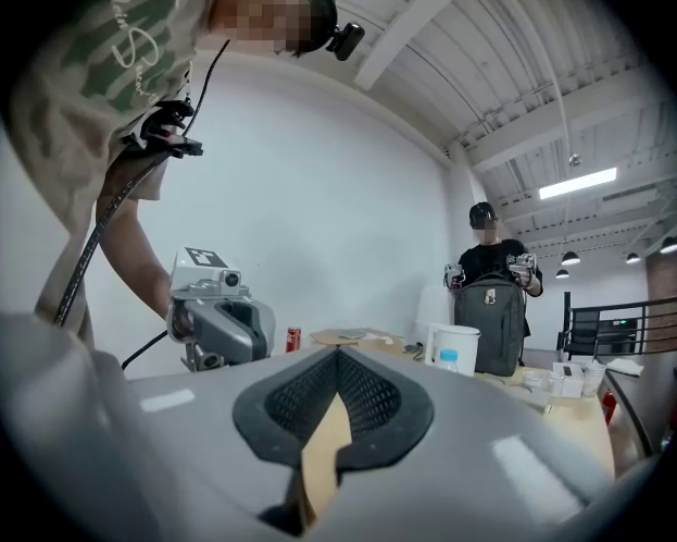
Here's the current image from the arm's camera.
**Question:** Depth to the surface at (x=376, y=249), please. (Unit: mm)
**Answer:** 952 millimeters

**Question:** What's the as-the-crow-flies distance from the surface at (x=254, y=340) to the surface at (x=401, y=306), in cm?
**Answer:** 101.3 centimeters

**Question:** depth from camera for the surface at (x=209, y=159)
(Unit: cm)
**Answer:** 57.8 centimeters

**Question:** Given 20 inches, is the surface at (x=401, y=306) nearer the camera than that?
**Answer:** No

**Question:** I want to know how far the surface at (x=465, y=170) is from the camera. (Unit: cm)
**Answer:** 135.0 centimeters

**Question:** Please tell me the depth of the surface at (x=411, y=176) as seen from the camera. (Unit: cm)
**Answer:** 120.5 centimeters

